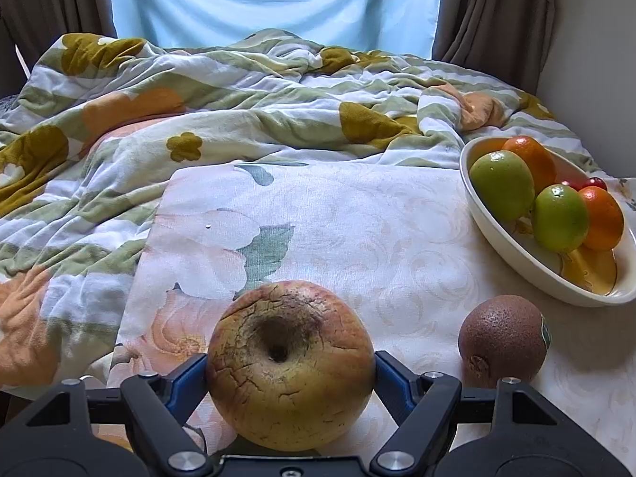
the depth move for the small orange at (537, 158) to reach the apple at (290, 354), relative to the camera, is closer
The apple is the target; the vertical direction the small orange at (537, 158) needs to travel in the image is down.
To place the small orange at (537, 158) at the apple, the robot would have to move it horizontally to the left in the image.
